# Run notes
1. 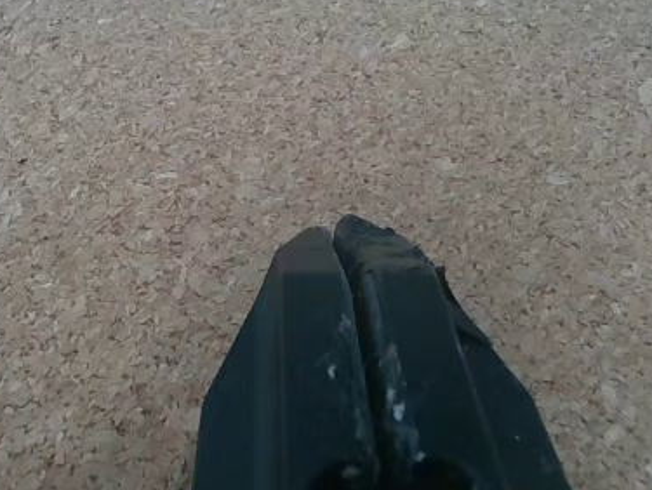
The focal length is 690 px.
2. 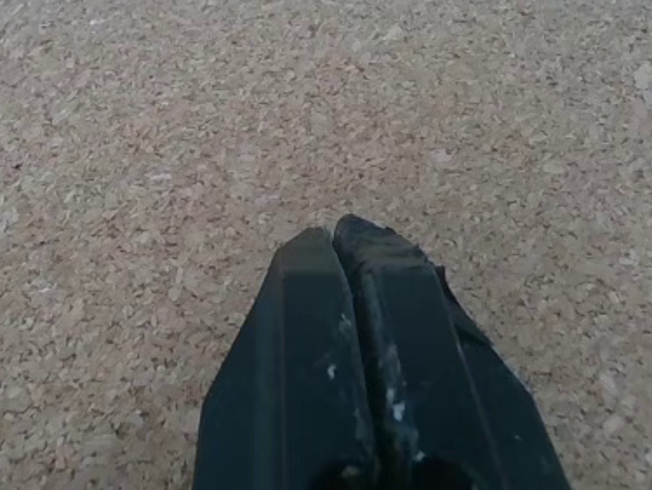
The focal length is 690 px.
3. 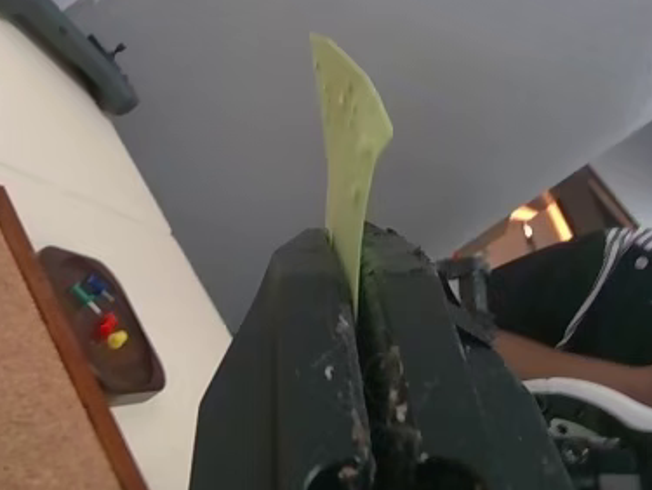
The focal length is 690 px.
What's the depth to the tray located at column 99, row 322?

365 mm

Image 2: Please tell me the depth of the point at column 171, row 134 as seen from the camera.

127 mm

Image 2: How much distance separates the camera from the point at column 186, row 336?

103 mm

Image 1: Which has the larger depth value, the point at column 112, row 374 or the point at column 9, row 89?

the point at column 9, row 89

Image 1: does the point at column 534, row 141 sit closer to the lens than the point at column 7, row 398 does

no

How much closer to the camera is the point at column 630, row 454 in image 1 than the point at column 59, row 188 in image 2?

24 mm

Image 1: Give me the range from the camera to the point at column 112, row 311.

105 mm

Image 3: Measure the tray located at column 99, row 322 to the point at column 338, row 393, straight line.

327 mm

